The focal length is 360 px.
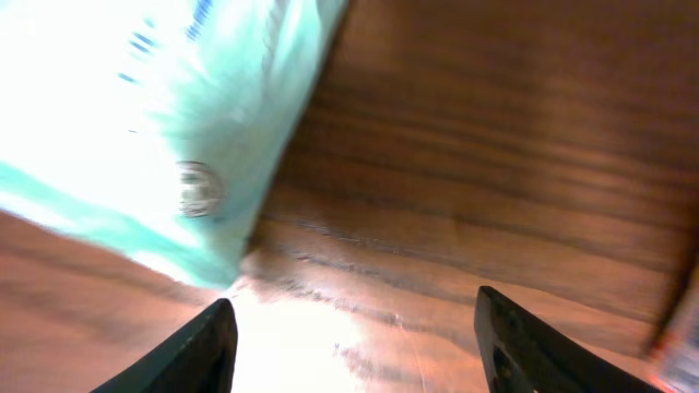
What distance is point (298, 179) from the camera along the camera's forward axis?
11.1 centimetres

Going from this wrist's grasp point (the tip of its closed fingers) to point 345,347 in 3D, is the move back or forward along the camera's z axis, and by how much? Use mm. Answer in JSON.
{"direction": "forward", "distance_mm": 26}

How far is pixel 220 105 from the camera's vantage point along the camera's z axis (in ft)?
0.329

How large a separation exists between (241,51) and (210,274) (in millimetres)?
65

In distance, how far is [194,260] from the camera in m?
0.102

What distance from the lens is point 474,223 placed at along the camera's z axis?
0.115 metres

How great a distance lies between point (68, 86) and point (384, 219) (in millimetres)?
100

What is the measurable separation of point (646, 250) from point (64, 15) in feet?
0.635

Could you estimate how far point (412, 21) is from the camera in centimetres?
10.4

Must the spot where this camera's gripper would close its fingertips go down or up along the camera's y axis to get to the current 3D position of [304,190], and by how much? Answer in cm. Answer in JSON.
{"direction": "up", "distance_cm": 3.6}

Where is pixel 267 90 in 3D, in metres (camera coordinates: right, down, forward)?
(-0.023, -0.030, 0.102)

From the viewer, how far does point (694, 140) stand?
0.372ft

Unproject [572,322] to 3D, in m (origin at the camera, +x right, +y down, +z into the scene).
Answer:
(0.079, 0.045, 0.122)

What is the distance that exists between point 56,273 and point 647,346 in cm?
20.3

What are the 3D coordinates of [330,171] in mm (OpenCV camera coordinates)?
(-5, -7, 111)

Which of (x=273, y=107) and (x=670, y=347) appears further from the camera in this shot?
(x=670, y=347)

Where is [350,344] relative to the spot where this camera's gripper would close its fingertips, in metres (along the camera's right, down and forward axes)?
(0.001, 0.016, 0.026)

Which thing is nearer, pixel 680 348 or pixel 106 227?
pixel 106 227

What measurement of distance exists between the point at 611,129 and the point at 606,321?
67mm

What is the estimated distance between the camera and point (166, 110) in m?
0.099

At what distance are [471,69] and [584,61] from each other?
0.036 m

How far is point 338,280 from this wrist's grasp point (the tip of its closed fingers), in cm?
2.3

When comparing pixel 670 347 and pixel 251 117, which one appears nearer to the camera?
pixel 251 117

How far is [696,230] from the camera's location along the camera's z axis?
11.9cm

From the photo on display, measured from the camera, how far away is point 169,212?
98 mm
